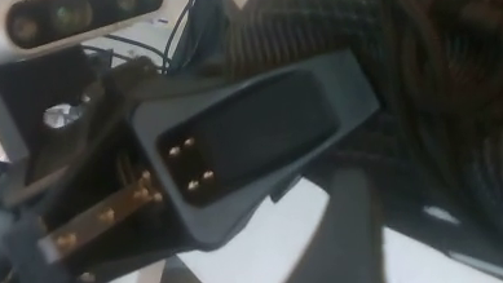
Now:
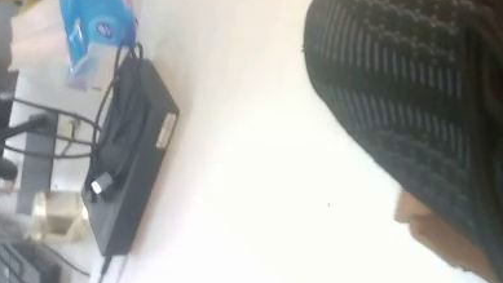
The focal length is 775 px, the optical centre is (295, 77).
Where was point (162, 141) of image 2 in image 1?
hidden
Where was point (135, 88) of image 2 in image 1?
[213, 15]
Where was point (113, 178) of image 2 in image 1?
hidden
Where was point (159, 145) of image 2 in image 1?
hidden
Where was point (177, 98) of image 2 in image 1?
hidden
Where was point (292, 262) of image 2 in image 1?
hidden
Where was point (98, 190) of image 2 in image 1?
hidden
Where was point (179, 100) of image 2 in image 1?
hidden
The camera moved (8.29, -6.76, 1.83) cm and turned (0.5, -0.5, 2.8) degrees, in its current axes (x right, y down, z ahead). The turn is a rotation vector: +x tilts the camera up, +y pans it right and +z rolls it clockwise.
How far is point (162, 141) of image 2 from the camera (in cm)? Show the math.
Match in image 1: hidden, so can't triangulate
Depth by eye: about 78.4 cm
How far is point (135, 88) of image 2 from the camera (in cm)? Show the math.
Match in image 1: (213, 15)
Lens distortion: small
Corrected for the turn = (213, 15) rotated by (-0.5, 0.5, -2.8) degrees = (217, 26)
Shift in x = 217 - 135 = 82 px
Pixels from centre = 217 - 295 = -78 px
Depth = (focal length * move right - pixels from centre * move ahead) / shift = (775 * 8.29 - (-78) * 1.83) / 82 = (6424.75 - (-142.74)) / 82 = 6567.49 / 82 = 80.1 cm
